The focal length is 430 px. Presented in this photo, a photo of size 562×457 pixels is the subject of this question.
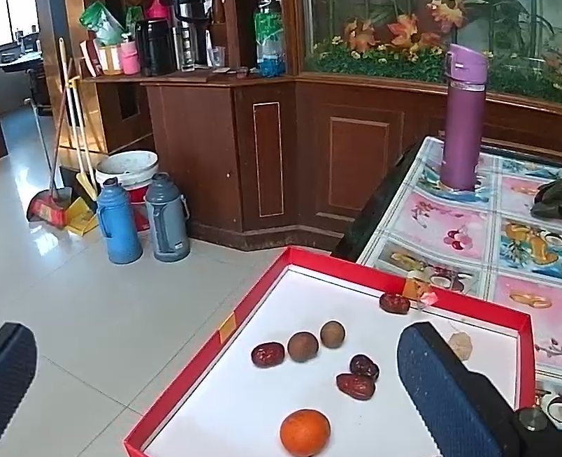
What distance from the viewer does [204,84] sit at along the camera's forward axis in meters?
1.51

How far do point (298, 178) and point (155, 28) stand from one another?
2.770 ft

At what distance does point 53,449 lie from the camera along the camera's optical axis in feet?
3.14

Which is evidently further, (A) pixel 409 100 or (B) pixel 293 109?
(B) pixel 293 109

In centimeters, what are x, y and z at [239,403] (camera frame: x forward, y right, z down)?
(30.7, -2.8, 13.3)

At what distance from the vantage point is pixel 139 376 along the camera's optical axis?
1232 millimetres

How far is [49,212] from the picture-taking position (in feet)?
6.64

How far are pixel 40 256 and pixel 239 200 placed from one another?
3.233 feet

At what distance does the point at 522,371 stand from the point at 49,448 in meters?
1.16

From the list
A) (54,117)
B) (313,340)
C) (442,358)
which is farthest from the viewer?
(54,117)

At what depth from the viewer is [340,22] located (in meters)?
1.45

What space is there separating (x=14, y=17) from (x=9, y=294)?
172.29 inches

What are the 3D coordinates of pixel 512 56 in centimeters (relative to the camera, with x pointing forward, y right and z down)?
(126.5, 83.3, -57.6)

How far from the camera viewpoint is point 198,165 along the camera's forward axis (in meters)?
1.72

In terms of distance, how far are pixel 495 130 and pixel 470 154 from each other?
0.84m

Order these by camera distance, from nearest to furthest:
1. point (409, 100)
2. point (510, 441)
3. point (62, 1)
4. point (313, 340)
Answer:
point (510, 441), point (313, 340), point (409, 100), point (62, 1)

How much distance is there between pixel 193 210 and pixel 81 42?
0.96 m

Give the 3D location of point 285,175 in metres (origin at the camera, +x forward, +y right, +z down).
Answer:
(1.733, 0.020, -0.212)

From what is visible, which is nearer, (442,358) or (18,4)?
(442,358)

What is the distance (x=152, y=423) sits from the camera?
0.27m

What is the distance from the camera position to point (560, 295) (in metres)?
0.42

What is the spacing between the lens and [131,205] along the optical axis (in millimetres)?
1688

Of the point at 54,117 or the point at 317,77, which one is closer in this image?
the point at 317,77
